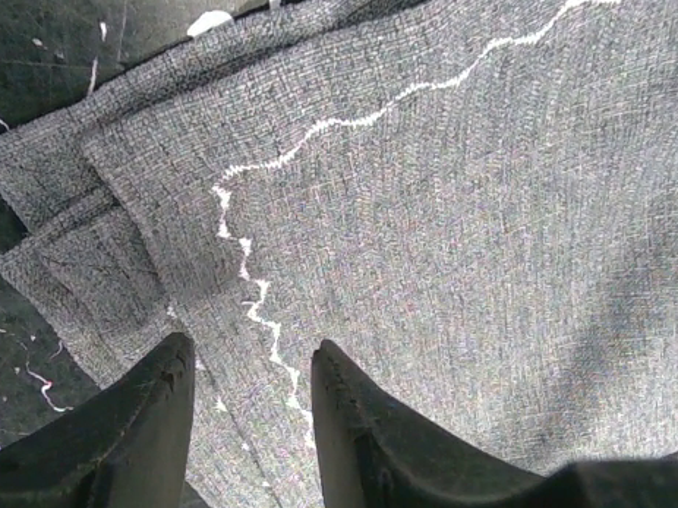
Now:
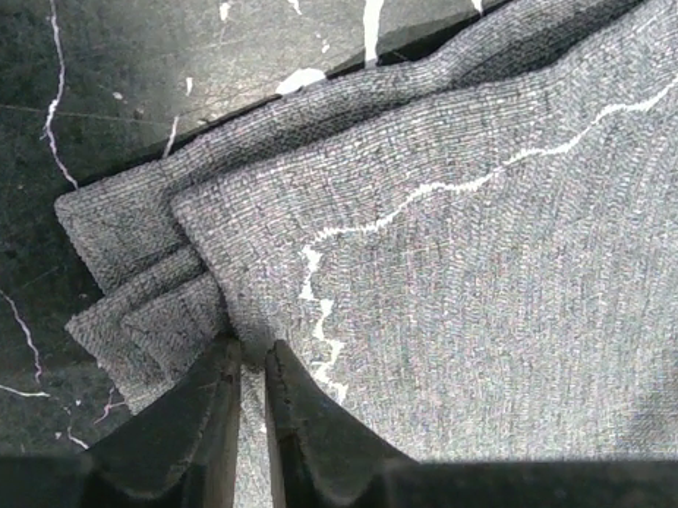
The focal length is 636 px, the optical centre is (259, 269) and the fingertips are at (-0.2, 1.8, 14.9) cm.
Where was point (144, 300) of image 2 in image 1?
[60, 235]
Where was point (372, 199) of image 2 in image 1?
[271, 136]
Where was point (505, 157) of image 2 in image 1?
[395, 92]
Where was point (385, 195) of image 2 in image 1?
[283, 132]
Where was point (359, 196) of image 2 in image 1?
[258, 133]
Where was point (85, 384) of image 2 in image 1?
[38, 320]
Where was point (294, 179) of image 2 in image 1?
[193, 118]
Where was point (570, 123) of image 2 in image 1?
[455, 57]
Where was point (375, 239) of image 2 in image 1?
[281, 175]
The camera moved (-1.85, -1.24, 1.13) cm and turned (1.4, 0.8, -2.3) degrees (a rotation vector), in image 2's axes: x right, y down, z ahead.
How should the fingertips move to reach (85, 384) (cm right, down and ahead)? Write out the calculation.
Match in image 1: (38, 320)
Lens distortion: small
With the camera's turn undone = (38, 320) rotated by (-1.4, -0.8, 2.3) degrees = (25, 327)
Parallax in x = 25 − 85 = -60 px
Pixels from centre = 25 − 259 = -234 px
Depth = (focal length × move right − pixels from centre × move ahead) / parallax = (636 × (-1.85) − (-234) × 1.13) / (-60) = (-1176.6 − (-264.42)) / (-60) = -912.18 / (-60) = 15.2 cm
Right of the camera = (x − centre x) × depth / focal length = (85 − 259) × 15.2 / 636 = -4.2 cm
Down from the camera = (y − centre y) × depth / focal length = (384 − 269) × 15.2 / 636 = 2.7 cm
Offset = (right, down, depth) − fingertips = (-4.2, 2.7, 15.2) − (-0.2, 1.8, 14.9) = (-4.0, 0.9, 0.3) cm
Would closing now pinch that exact spot? maybe
